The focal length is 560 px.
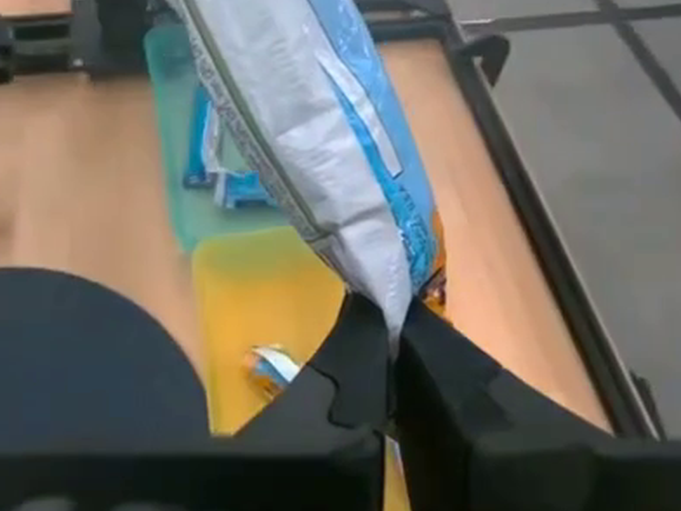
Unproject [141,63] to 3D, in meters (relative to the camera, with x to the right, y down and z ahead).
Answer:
(-0.219, -0.211, 0.600)

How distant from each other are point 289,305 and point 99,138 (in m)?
0.269

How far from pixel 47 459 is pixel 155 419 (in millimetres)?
443

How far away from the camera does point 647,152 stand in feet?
5.944

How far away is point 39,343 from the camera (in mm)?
459

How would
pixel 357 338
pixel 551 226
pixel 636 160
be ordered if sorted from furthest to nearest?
pixel 636 160 → pixel 551 226 → pixel 357 338

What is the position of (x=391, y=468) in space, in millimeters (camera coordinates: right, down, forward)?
(39, 166, 446)

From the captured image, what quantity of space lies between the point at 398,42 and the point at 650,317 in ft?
3.957

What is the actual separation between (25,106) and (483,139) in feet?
1.623

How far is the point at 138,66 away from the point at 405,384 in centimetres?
61.0

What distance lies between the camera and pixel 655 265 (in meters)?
1.606

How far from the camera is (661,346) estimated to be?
1.487 m

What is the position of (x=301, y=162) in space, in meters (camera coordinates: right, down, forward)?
(-0.007, -0.015, 0.092)

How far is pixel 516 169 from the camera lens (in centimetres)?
58.8

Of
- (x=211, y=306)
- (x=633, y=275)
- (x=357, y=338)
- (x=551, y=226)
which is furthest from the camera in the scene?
(x=633, y=275)

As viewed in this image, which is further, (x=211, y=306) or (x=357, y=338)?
(x=211, y=306)

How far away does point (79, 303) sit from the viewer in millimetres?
480

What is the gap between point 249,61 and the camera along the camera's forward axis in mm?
88

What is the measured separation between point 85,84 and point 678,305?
5.131 feet

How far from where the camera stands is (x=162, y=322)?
48.4 cm

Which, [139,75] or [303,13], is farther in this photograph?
[139,75]

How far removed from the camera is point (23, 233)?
1.667 feet

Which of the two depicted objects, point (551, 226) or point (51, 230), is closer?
point (51, 230)
